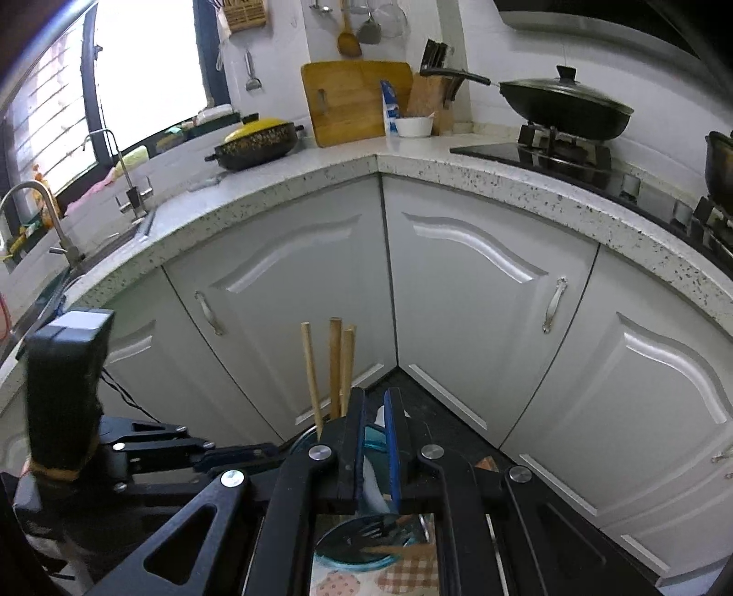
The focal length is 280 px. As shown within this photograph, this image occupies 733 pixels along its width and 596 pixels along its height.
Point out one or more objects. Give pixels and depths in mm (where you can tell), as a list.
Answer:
- speckled counter (320, 169): 445 mm
- black fork (371, 532)
- wok (563, 107)
- container (339, 557)
- upright chopsticks (336, 366): 192 mm

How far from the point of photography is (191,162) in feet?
2.232

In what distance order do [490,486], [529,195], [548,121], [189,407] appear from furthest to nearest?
[189,407]
[548,121]
[529,195]
[490,486]

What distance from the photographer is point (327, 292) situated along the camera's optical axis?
640 millimetres

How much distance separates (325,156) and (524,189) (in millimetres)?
436

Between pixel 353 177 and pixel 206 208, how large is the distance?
280 millimetres

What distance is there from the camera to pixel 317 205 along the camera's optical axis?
50.3cm

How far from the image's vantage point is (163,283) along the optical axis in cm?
38.6

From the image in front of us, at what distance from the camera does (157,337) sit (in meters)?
0.418

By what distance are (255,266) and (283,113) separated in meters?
0.672

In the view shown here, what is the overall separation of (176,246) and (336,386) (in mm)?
362

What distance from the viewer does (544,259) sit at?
0.356m

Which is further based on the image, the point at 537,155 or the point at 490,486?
the point at 537,155

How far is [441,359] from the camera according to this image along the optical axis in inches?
29.39

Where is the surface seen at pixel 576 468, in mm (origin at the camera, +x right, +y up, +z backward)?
(484, -335, -466)

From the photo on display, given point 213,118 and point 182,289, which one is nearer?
point 182,289

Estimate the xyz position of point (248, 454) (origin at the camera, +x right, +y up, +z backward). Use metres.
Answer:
(-0.076, -0.081, -0.154)

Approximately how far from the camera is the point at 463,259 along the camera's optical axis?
497 mm
